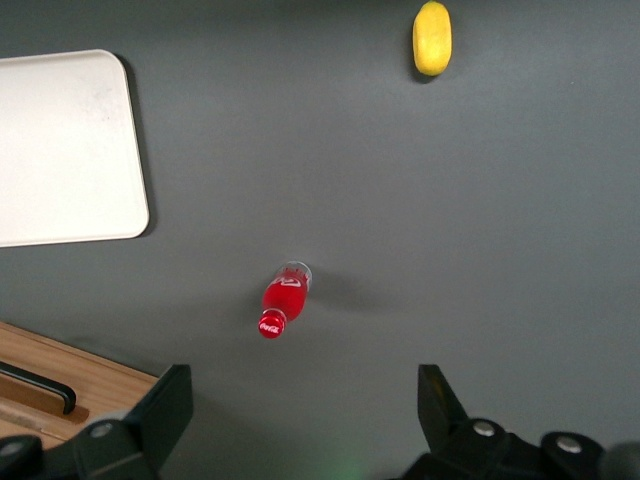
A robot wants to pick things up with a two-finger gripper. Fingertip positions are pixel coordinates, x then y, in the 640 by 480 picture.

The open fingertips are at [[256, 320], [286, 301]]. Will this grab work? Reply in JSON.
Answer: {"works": true}

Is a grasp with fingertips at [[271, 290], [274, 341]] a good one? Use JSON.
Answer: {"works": true}

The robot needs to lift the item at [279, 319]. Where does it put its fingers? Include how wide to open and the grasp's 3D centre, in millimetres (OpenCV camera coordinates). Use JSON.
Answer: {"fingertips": [[255, 307], [295, 324]], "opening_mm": 50, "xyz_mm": [-56, 87, 442]}

